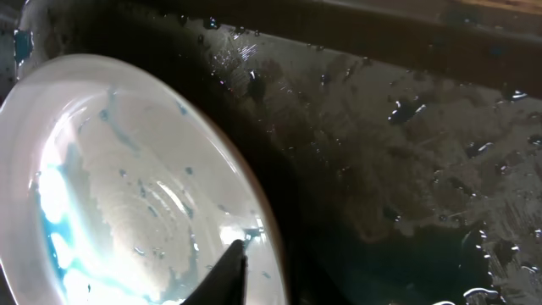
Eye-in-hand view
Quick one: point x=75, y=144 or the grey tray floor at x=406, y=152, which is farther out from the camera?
point x=75, y=144
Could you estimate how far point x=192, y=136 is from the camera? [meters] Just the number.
0.103
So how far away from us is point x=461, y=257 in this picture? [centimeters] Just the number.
8.4
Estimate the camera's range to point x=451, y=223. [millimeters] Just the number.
84
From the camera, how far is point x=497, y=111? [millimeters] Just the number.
75
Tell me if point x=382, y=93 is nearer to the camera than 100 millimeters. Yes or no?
yes
